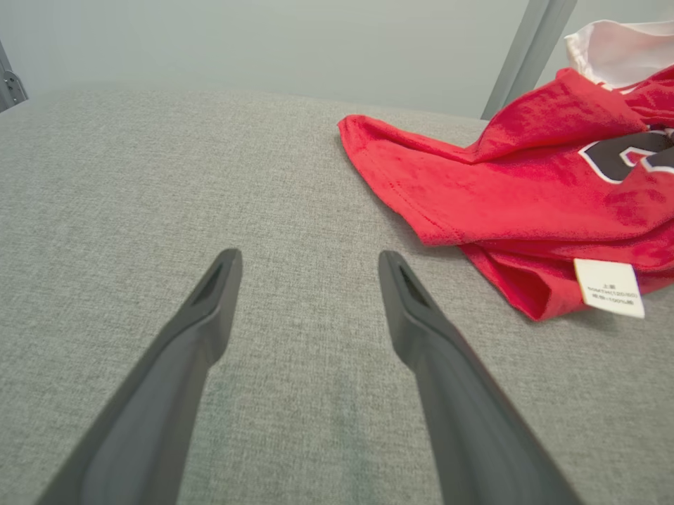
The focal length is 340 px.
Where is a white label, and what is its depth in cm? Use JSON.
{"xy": [607, 278], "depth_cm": 16.3}
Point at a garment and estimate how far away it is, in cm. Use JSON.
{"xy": [597, 176], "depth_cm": 20.7}
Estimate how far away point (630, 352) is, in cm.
15.7
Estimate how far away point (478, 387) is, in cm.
6.1
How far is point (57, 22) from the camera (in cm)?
62.9
